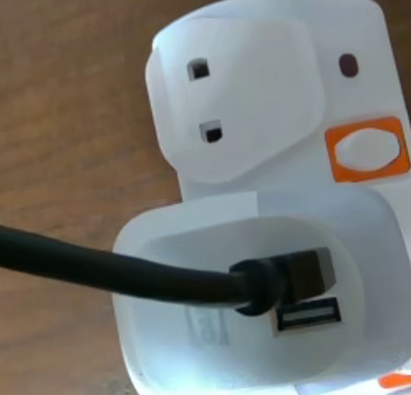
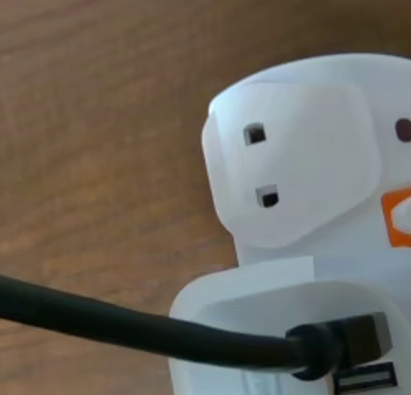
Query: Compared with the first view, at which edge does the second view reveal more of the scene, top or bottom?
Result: Top.
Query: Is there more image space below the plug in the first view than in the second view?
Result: Yes.
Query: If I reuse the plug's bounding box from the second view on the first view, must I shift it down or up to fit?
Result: Up.
